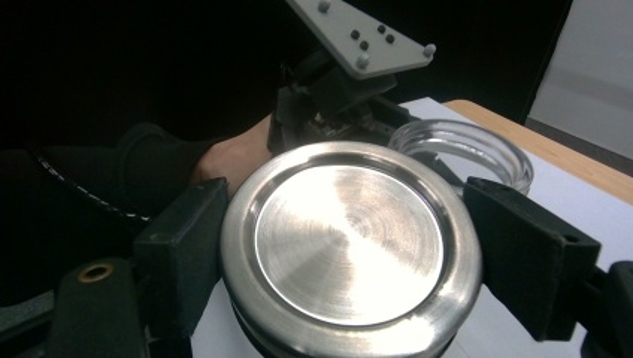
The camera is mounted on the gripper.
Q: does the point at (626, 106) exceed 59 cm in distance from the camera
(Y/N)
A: Y
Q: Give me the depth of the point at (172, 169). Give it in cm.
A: That's 25.6 cm.
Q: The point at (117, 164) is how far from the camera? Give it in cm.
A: It's 25.8 cm away.
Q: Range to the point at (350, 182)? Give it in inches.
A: It's roughly 3.5 in from the lens.
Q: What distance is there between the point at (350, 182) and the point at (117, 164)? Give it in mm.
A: It comes to 239 mm.
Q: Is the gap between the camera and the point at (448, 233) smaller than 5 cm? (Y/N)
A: N
